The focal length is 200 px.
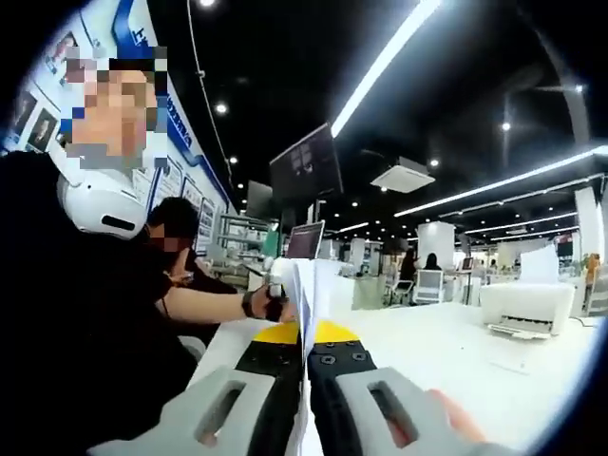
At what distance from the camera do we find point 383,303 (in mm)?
4262

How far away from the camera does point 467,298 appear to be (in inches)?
102.02

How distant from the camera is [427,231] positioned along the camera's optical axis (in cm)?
541.3

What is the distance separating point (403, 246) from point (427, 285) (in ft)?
7.06

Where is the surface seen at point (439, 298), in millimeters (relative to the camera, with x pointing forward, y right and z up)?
(2499, 2124, -1077)

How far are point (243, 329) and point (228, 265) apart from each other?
4.47 m

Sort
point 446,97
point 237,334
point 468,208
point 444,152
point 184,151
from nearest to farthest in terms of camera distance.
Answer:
1. point 237,334
2. point 446,97
3. point 184,151
4. point 444,152
5. point 468,208

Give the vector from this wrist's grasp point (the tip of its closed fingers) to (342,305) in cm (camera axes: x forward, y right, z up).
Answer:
(200.1, 41.7, -79.4)

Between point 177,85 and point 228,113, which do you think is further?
point 228,113

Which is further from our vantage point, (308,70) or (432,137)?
(432,137)

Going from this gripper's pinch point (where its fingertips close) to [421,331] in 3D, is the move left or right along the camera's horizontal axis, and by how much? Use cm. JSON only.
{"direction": "right", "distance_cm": 36.9}

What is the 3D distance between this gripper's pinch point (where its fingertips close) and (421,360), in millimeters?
389

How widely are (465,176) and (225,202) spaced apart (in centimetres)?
600.3

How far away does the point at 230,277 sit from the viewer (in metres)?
4.31

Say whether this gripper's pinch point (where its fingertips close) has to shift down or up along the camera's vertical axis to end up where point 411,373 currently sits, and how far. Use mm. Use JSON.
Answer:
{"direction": "down", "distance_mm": 221}

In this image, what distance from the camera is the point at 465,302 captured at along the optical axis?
2608 mm

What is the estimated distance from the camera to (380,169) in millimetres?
3531

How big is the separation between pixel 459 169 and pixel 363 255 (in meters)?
3.39

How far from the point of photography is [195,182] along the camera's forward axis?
2.94m

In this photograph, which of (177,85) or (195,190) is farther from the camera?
(195,190)

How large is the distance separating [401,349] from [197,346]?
0.56m

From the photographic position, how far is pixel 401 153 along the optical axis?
9.815ft

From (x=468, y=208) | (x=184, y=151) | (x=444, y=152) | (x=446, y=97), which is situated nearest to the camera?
(x=446, y=97)

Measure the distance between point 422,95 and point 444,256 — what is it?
5077mm

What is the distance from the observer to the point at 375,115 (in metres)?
2.28

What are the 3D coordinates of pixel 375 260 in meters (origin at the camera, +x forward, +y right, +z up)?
(5.207, 1.948, -0.830)

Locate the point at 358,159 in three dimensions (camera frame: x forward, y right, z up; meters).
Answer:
(3.418, 0.990, 1.313)
